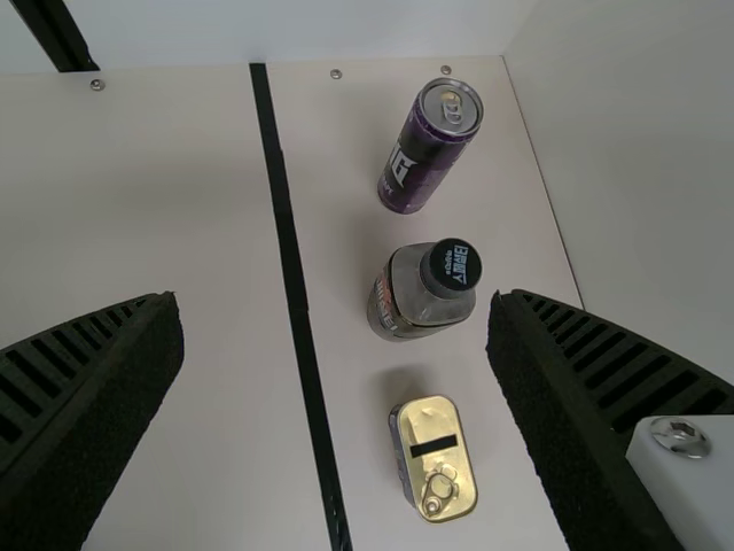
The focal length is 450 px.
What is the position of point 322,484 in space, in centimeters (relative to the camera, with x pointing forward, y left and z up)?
(40.2, 4.0, -18.8)

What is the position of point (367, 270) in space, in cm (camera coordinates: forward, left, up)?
(46.7, 0.0, 0.5)

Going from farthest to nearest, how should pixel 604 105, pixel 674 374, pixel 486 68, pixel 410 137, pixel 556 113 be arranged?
pixel 486 68 > pixel 556 113 > pixel 604 105 > pixel 410 137 > pixel 674 374

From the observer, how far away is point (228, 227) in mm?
452

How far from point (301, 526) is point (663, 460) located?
1.304 ft

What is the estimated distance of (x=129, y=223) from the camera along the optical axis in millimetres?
435

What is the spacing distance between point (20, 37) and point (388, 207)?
387mm

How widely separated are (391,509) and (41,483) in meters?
0.397

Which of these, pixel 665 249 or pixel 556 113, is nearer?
pixel 665 249

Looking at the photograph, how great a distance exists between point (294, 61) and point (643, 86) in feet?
1.194

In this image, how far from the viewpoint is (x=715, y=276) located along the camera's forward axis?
359 mm

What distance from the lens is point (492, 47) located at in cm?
57.0

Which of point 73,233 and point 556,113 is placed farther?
point 556,113

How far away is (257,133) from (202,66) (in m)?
0.103

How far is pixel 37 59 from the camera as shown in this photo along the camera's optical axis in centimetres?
44.6

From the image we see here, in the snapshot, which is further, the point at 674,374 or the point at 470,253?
the point at 470,253

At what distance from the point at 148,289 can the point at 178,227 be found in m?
0.067

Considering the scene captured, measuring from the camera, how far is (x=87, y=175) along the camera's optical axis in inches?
17.36

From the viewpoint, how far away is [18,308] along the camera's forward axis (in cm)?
39.6

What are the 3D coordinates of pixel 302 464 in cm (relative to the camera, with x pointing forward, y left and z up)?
(40.4, 5.9, -17.0)

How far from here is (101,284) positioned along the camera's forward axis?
0.415m

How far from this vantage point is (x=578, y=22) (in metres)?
0.458

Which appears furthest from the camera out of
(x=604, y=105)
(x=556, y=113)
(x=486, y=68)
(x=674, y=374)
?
(x=486, y=68)
